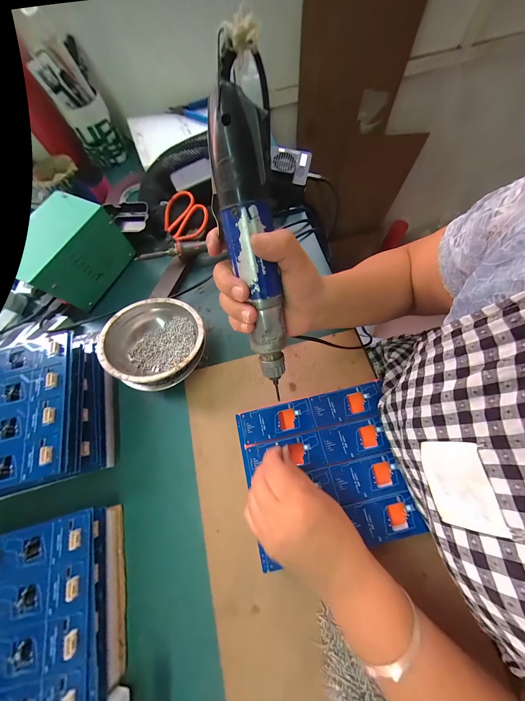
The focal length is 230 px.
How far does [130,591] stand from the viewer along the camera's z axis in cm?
25.2

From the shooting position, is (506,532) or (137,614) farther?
(137,614)

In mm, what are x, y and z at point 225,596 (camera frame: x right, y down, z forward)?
(-39, 261, 241)

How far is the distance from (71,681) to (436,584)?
35.5 centimetres

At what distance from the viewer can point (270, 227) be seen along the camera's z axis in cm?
17.3

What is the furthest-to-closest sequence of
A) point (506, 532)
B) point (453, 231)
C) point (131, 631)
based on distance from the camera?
point (131, 631)
point (453, 231)
point (506, 532)

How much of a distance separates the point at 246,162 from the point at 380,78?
522mm

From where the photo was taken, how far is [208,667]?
23.1 cm

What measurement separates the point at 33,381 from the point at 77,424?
0.070 meters

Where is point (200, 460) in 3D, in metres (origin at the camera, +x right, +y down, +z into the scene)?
(-0.080, 0.143, 0.294)

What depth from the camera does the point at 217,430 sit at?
30.8cm

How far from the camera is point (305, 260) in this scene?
0.616ft

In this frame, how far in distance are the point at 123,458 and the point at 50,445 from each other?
8.6 cm

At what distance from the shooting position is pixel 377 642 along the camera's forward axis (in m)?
0.161

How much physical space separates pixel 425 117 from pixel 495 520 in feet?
2.531

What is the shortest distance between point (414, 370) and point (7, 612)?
464 mm

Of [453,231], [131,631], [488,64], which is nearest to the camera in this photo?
[453,231]

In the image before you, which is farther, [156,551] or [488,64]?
[488,64]

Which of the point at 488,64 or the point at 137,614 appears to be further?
the point at 488,64

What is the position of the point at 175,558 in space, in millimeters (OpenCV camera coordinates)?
(-103, 247, 269)

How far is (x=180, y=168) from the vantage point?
407 mm

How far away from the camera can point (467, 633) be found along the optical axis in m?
0.201

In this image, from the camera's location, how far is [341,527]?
0.180 meters
